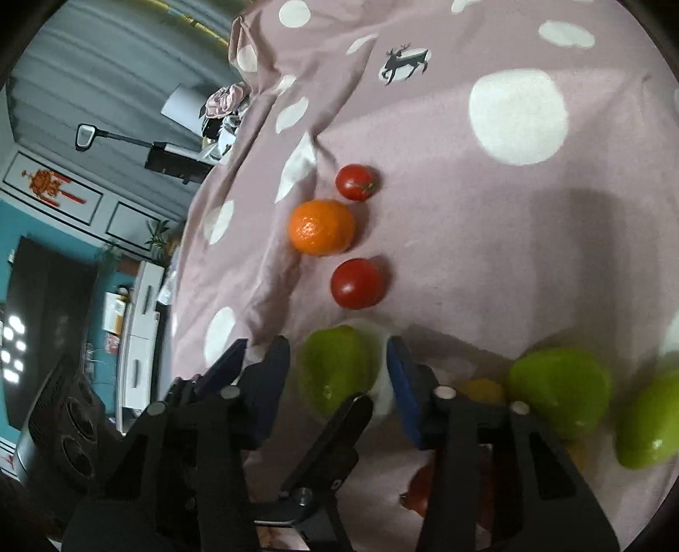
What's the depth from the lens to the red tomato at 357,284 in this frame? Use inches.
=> 5.5 inches
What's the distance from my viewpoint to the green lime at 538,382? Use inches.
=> 2.6 inches
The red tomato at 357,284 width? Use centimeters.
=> 3.0 centimeters
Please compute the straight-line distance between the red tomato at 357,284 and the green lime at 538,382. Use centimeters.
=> 10.1 centimeters
